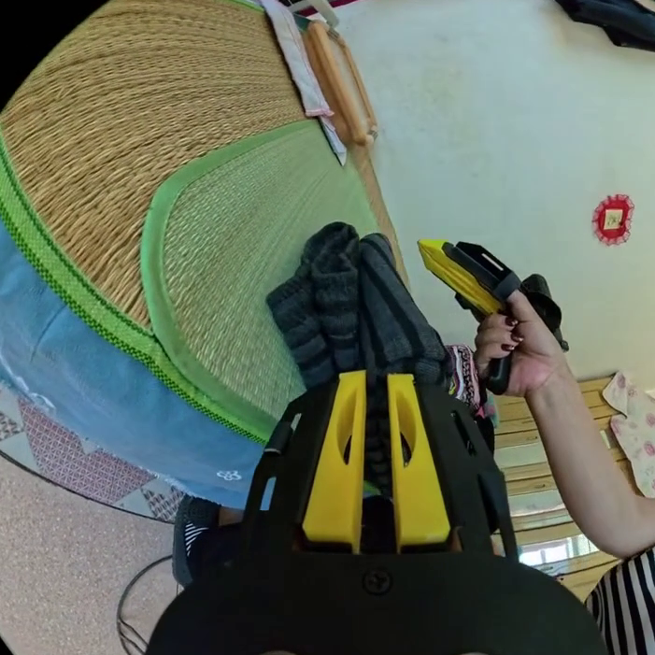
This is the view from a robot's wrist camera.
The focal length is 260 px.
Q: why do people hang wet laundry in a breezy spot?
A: moving air carries moisture away, so the laundry dries faster.
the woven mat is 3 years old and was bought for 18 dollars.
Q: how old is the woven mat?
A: the woven mat is 3 years old.
Q: Give me the depth of the black striped pants at 346,300. Use cm.
A: 22.3
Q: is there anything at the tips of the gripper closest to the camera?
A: yes, there's a dark striped piece of cloth right at its tips, though it's hard to tell if it's being gripped.
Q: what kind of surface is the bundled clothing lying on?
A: it's lying on a woven mat spread over what looks like a bed.
Q: Give me the direct distance from the point at 190,254 to the black striped pants at 346,300. Use cm.
A: 12.5
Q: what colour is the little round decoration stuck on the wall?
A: it's red with a pale centre.
